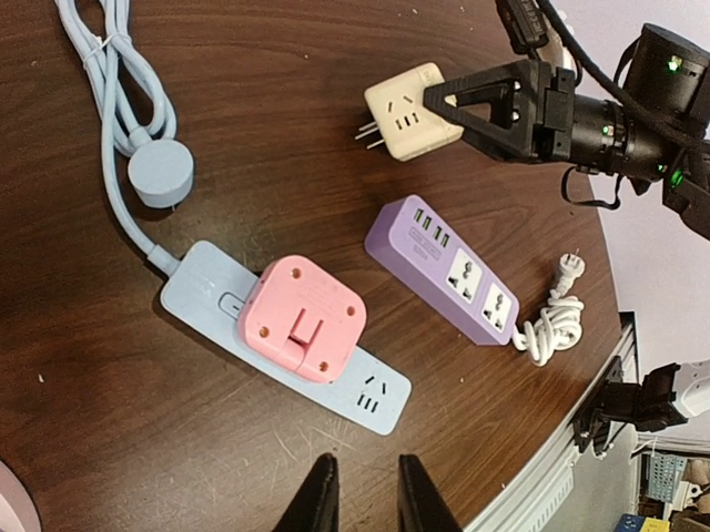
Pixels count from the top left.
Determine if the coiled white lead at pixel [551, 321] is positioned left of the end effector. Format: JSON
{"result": false}

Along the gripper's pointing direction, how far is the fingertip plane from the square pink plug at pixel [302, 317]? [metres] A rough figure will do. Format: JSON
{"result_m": 0.11}

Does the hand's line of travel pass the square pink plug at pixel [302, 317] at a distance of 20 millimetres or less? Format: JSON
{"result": false}

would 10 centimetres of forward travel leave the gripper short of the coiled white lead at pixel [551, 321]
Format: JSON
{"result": true}

